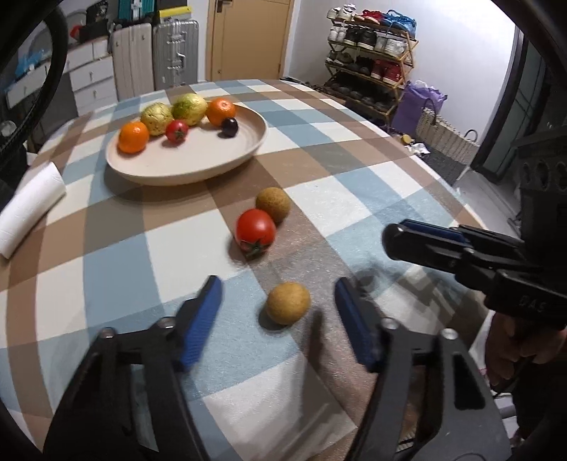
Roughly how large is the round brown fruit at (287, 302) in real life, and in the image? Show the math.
True span ~ 2.8 cm
Edge pixels: (273, 287), (302, 318)
Span in pixels = sqrt((302 - 273)**2 + (318 - 287)**2) = 42 px
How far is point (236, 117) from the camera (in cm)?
33.0
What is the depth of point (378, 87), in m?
1.545
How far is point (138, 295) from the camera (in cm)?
14.1
